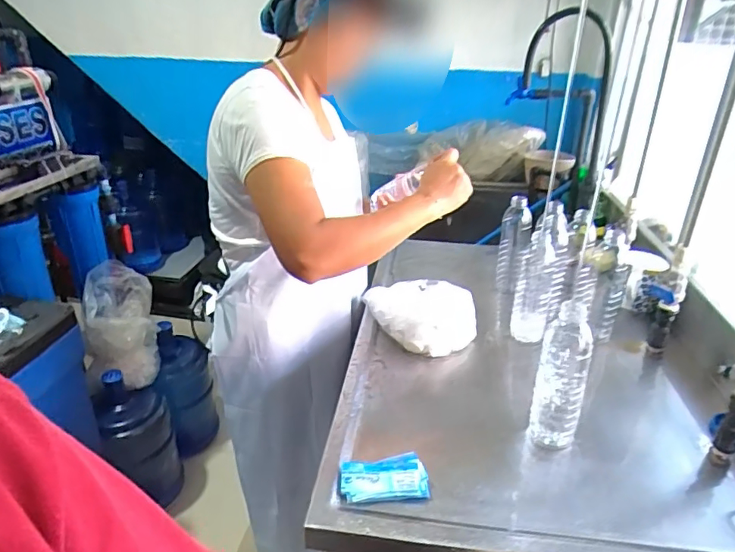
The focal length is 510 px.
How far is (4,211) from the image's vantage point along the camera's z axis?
1170 mm

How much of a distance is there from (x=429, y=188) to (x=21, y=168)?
41.62 inches

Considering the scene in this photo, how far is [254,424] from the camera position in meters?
1.045

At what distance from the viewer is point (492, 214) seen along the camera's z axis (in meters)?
1.809

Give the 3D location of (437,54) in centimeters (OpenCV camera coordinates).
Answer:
(16.0, -50.4, 116.2)

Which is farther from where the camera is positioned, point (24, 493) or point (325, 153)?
point (325, 153)

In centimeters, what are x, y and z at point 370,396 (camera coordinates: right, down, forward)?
(0.5, 19.1, 80.6)

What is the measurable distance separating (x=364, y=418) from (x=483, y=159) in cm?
120.7

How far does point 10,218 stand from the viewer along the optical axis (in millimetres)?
1181

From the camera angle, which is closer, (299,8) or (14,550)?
(14,550)

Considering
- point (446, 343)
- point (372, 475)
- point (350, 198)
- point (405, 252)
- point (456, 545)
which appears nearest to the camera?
point (456, 545)

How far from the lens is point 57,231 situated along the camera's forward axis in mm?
1498

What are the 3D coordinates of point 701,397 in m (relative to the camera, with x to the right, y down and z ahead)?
(0.606, 0.221, 0.925)

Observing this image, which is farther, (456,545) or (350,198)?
(350,198)

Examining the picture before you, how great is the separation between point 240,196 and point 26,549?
75.8 centimetres

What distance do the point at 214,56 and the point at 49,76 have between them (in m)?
0.689

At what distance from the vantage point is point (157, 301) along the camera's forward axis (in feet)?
8.359

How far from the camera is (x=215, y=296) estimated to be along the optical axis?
97.9 centimetres

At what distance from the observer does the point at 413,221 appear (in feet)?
2.651

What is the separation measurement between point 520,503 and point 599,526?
0.325ft

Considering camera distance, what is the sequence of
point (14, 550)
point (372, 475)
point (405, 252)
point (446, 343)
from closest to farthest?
point (14, 550), point (372, 475), point (446, 343), point (405, 252)

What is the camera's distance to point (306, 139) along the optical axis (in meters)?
0.908

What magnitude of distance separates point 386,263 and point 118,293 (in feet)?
2.811
